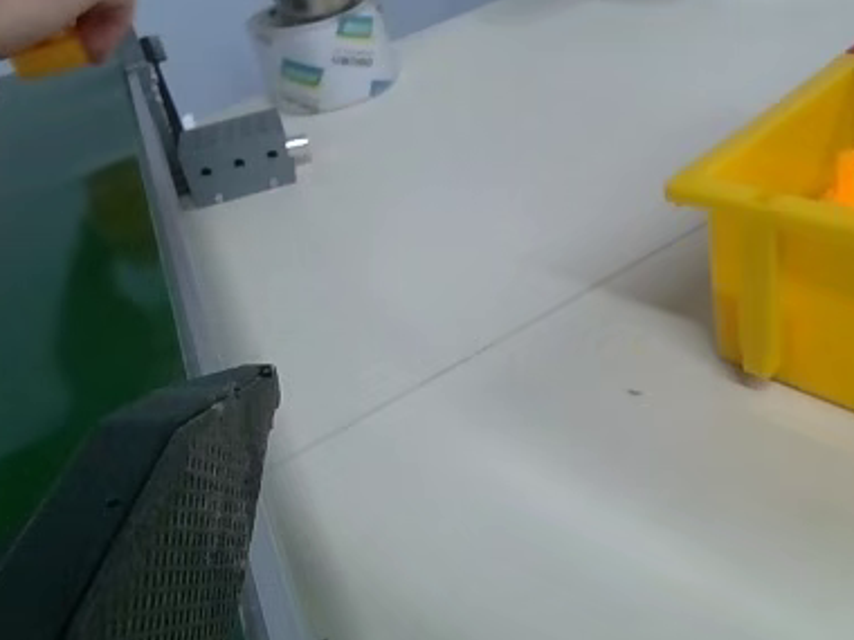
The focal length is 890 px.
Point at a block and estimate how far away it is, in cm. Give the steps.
Pixel: (55, 55)
Endpoints: (17, 74), (83, 45)
Apparent size = √((83 − 17)² + (74 − 45)²) = 72 px
True size ≈ 3.2 cm
Distance = focal length × true size / apparent size = 890 × 3.2 / 72 = 39.6 cm
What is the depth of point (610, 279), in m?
0.381
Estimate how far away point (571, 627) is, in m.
0.240
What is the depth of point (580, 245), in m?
0.408
